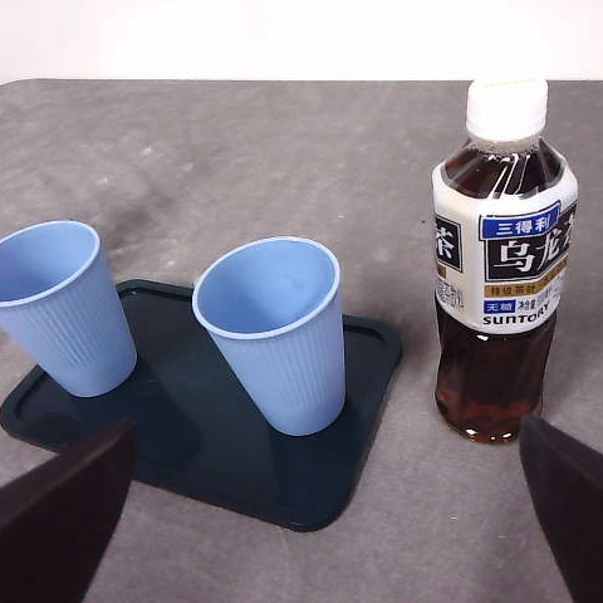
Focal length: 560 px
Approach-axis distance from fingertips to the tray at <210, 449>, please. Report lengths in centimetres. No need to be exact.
20 centimetres.
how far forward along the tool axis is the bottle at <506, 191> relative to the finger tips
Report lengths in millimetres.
124 millimetres.
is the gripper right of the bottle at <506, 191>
No.
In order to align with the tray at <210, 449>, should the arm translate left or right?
Left.
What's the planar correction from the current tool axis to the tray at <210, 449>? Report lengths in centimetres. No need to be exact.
Left: 8 centimetres; down: 15 centimetres.
